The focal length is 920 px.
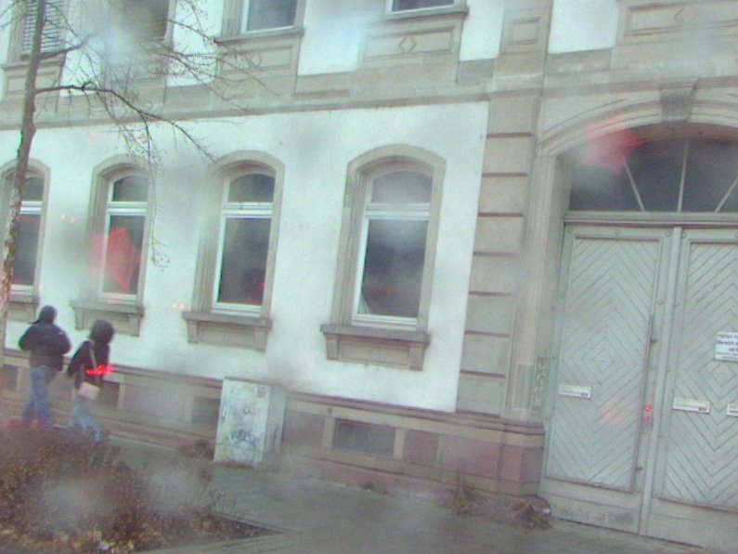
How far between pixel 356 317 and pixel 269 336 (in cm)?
125

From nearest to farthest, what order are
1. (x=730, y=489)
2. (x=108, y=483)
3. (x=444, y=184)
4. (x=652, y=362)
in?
(x=108, y=483)
(x=730, y=489)
(x=652, y=362)
(x=444, y=184)

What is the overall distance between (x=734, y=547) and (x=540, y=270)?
11.1 feet

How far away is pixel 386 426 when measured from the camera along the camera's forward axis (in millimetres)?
10620

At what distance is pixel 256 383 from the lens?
11364mm

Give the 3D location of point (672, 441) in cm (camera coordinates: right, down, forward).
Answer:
(315, 162, 919)

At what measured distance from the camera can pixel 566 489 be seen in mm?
9757

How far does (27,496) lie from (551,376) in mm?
5535

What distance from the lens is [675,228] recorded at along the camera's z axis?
9512 mm

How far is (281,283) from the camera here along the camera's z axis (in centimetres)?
1190

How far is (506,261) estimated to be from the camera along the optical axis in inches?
394

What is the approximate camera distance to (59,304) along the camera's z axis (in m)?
14.4

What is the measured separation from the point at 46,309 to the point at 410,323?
6597 millimetres

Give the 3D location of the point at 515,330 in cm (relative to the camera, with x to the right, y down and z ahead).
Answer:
(160, 56, 985)

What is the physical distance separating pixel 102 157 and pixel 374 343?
5.78m

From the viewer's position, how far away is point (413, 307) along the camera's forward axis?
10.8 m

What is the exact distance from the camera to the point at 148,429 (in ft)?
42.2

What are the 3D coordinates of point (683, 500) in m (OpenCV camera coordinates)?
(3.21, 2.19, 9.00)

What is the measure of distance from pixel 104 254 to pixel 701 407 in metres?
9.13

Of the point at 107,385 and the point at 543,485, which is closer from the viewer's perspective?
the point at 543,485

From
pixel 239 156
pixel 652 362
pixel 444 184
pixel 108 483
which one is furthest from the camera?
pixel 239 156

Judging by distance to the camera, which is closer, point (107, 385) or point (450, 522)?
point (450, 522)
